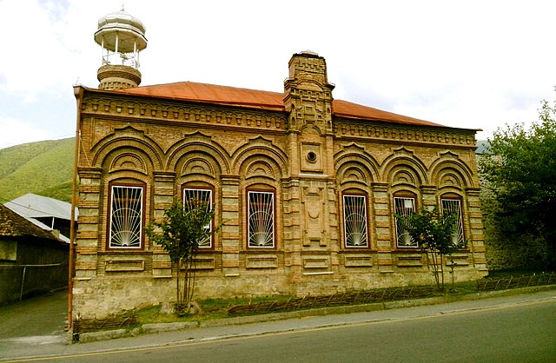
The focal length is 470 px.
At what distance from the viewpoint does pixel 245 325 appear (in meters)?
12.9

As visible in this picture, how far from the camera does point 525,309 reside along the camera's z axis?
13.0 metres

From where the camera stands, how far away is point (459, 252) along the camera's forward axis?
20.7 meters

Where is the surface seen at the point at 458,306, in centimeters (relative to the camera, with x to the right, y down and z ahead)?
(570, 394, 1473)

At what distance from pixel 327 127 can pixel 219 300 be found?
26.7 feet

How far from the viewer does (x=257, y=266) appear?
1745 centimetres

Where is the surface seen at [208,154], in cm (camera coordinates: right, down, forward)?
(-267, -104, 1778)

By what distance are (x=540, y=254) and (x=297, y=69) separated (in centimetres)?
1661

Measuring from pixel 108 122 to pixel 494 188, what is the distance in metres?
20.2

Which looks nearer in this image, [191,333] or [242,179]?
[191,333]

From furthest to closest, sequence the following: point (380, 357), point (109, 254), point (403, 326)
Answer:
point (109, 254), point (403, 326), point (380, 357)

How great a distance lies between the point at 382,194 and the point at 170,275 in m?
9.45

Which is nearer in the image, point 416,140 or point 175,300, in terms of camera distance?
point 175,300

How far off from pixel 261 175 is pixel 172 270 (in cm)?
494

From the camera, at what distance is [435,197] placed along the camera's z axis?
20.9 meters

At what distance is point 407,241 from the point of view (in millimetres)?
20016

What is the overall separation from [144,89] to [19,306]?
11.1 metres

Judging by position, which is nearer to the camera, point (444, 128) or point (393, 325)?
point (393, 325)

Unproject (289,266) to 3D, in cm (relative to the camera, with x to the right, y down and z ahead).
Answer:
(45, 322, 1772)

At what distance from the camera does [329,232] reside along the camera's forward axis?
18312 mm

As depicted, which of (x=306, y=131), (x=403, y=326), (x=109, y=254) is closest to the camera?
(x=403, y=326)

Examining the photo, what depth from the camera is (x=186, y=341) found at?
10898 millimetres

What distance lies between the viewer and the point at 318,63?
1973 cm
